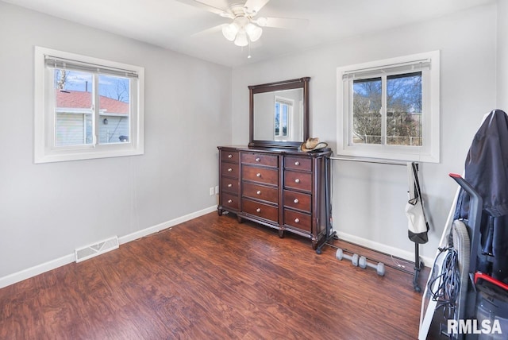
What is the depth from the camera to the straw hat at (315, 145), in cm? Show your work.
Edges: (299, 148), (326, 142)
Real size parallel to the image plane ≈ 33.5 cm
Size in pixels = √((326 − 299)² + (148 − 142)²) = 28 px
Focal length ≈ 240 px
Distance from the camera = focal length × real size ÷ size in pixels = 240 × 33.5 ÷ 28 = 287.1 cm
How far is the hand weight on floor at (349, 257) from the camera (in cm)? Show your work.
Edges: (335, 253), (358, 261)
Real size parallel to the image plane ≈ 26.0 cm
Size in pixels = √((358 − 335)² + (261 − 253)²) = 24 px
Distance from the camera = focal length × real size ÷ size in pixels = 240 × 26.0 ÷ 24 = 260.0 cm
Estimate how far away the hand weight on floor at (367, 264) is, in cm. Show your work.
Edges: (358, 261), (385, 270)
Real size parallel to the image plane ≈ 28.2 cm
Size in pixels = √((385 − 358)² + (270 − 261)²) = 28 px
Distance from the camera = focal length × real size ÷ size in pixels = 240 × 28.2 ÷ 28 = 241.7 cm
